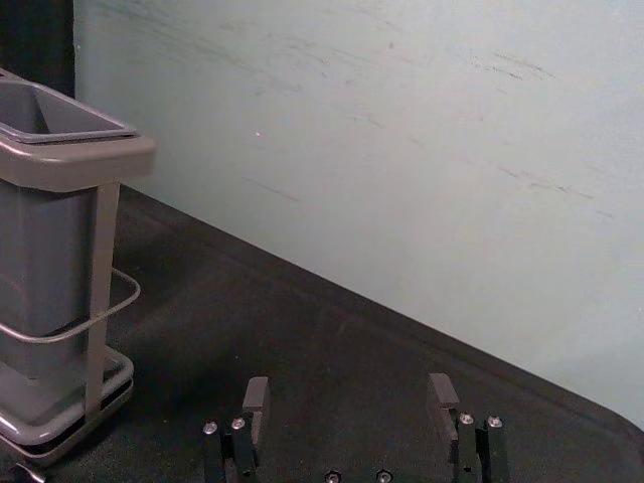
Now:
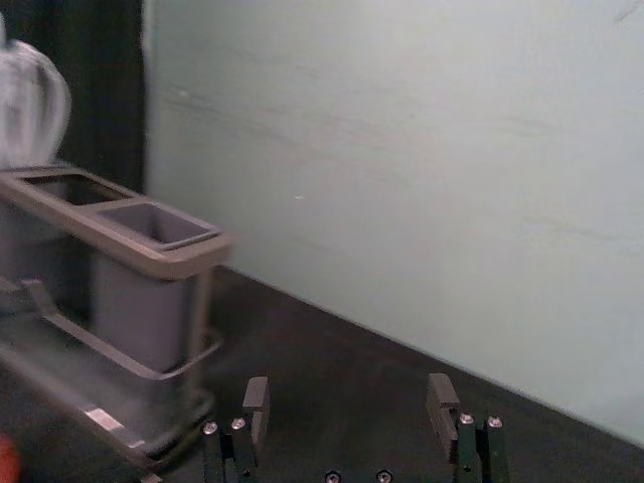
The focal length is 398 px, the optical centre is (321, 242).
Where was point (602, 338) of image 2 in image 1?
[563, 299]
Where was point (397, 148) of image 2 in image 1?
[372, 83]
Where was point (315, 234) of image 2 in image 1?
[273, 177]
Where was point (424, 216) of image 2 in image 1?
[394, 163]
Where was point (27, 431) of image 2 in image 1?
out of view
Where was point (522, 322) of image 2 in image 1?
[487, 280]
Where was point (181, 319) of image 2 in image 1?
[76, 257]
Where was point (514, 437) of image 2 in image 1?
[489, 404]
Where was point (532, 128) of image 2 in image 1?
[521, 69]
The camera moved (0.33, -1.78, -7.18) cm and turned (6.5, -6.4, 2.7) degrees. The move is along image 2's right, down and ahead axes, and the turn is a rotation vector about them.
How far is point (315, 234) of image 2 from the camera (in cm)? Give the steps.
Match in image 1: (273, 177)
Lens distortion: small
With the camera's turn undone = (273, 177) rotated by (-6.5, 6.4, -2.7) degrees = (316, 224)
Disparity in y = 224 - 234 = -10 px
Pixels from centre = 224 - 242 = -18 px
Depth = (focal length × move down - pixels from centre × move ahead) / disparity = (398 × (-1.78) - (-18) × (-7.18)) / (-10) = (-708.44 - 129.24) / (-10) = -837.68 / (-10) = 83.8 cm
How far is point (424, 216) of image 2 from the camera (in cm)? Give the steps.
Match in image 1: (394, 163)
Lens distortion: small
With the camera's turn undone = (394, 163) rotated by (-6.5, 6.4, -2.7) degrees = (437, 203)
Disparity in x = 437 - 424 = 13 px
Pixels from centre = 437 - 321 = 116 px
Depth = (focal length × move right - pixels from centre × move ahead) / disparity = (398 × 0.33 - 116 × (-7.18)) / 13 = (131.34 - (-832.88)) / 13 = 964.22 / 13 = 74.2 cm
